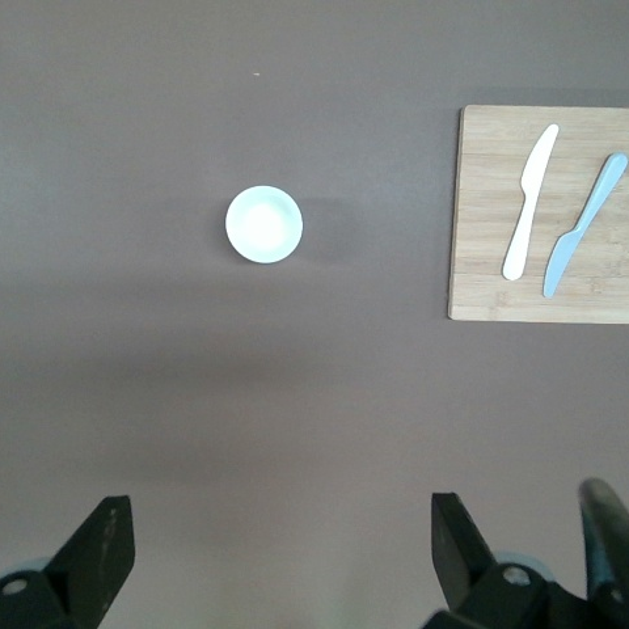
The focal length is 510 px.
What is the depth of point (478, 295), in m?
0.582
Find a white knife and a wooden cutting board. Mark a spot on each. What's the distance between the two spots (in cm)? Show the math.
White knife: pixel (537, 163), depth ≈ 55.1 cm
Wooden cutting board: pixel (619, 281), depth ≈ 57.3 cm
Difference across the image ≈ 16.4 cm
Depth difference = 57.3 - 55.1 = 2.2 cm
Straight-line distance = √(difference across the image² + depth difference²) = √(16.4² + 2.2²) = 16.5 cm
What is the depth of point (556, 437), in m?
0.623
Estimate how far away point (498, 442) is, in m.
0.625
